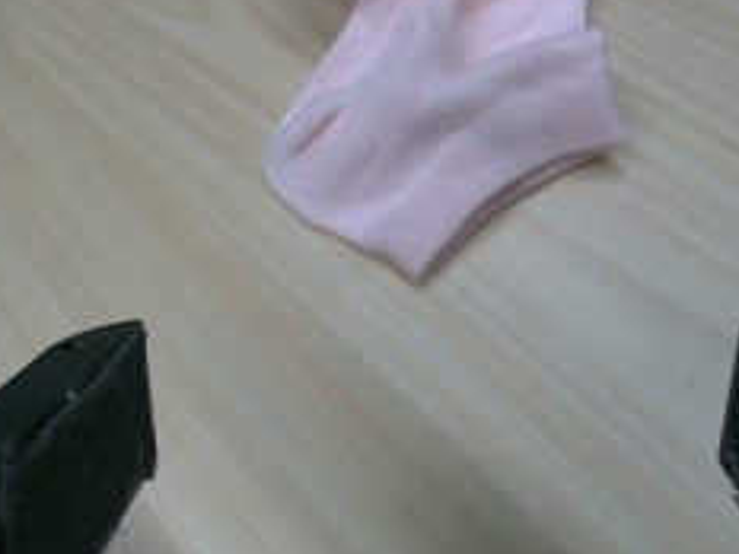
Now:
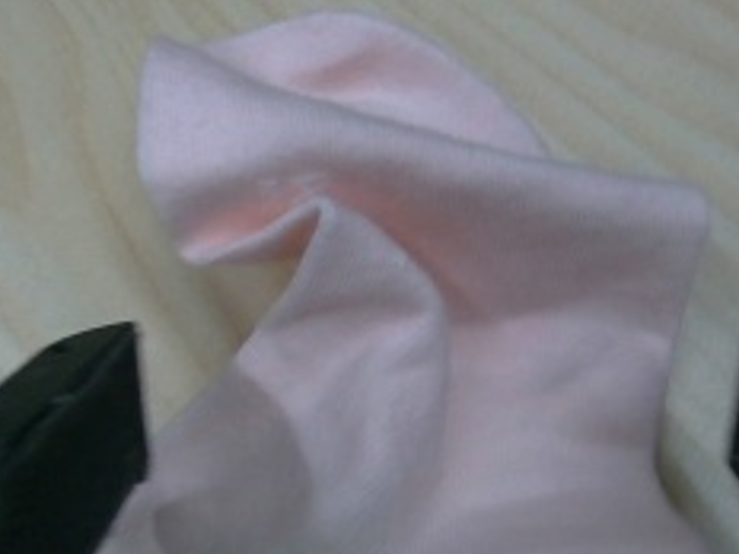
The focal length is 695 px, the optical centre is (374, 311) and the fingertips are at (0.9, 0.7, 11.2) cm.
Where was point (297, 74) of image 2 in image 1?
out of view
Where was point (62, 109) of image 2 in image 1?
out of view
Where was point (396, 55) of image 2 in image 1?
out of view
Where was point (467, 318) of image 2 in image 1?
[470, 6]
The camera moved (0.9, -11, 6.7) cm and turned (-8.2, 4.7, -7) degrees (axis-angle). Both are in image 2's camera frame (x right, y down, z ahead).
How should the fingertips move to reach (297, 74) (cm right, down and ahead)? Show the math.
In image 1: out of view, so can't triangulate
Depth ≈ 11.4 cm
Right of the camera = (x − centre x) × depth ÷ focal length = (297 − 374) × 11.4 ÷ 695 = -1.3 cm
Down from the camera = (y − centre y) × depth ÷ focal length = (74 − 311) × 11.4 ÷ 695 = -3.9 cm
Offset = (right, down, depth) − fingertips = (-1.3, -3.9, 11.4) − (0.9, 0.7, 11.2) = (-2.2, -4.6, 0.2) cm
Between the fingers? no
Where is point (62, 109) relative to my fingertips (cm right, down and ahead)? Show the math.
In image 1: out of view, so can't triangulate
Depth ≈ 13.9 cm
Right of the camera = (x − centre x) × depth ÷ focal length = (62 − 374) × 13.9 ÷ 695 = -6.2 cm
Down from the camera = (y − centre y) × depth ÷ focal length = (109 − 311) × 13.9 ÷ 695 = -4.0 cm
Offset = (right, down, depth) − fingertips = (-6.2, -4.0, 13.9) − (0.9, 0.7, 11.2) = (-7.1, -4.7, 2.7) cm
Between the fingers? no
